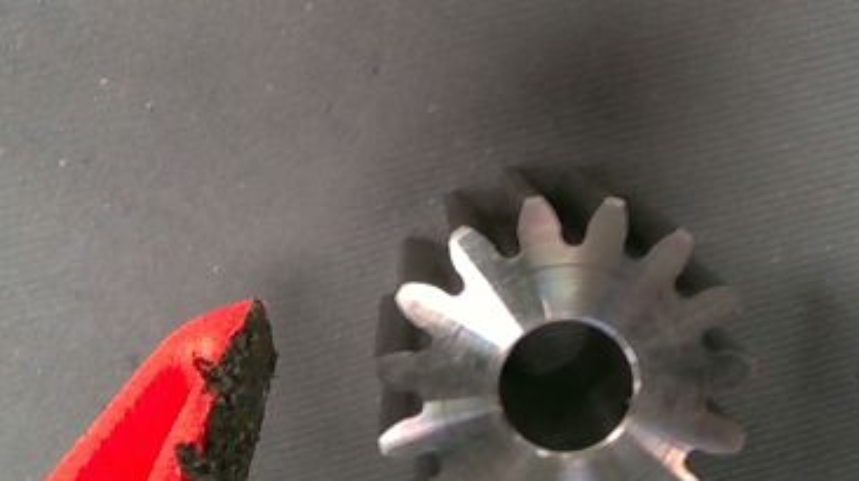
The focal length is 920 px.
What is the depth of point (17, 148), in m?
0.12
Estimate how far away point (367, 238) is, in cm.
12.0
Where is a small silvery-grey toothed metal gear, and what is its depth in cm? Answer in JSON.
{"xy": [533, 404], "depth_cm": 10.4}
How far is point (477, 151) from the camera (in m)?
0.12
